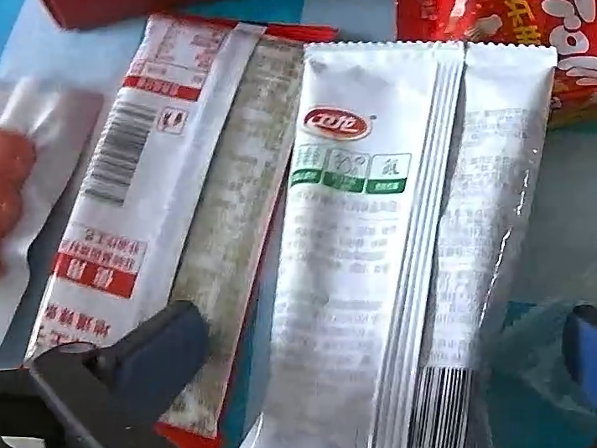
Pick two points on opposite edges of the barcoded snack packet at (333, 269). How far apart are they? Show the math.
Physical size ≈ 3.8 cm
Edges: (279, 261), (428, 284)
Apparent size = √((428 - 279)² + (284 - 261)²) = 151 px
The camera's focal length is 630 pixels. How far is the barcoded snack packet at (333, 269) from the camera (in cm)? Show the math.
Depth = focal length × physical size / apparent size = 630 × 3.8 / 151 = 15.9 cm
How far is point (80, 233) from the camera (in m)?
0.17
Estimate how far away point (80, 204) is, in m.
0.17
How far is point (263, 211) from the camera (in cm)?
17.4
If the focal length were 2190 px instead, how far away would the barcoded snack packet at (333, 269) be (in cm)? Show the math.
Depth = focal length × physical size / apparent size = 2190 × 3.8 / 151 = 55.1 cm
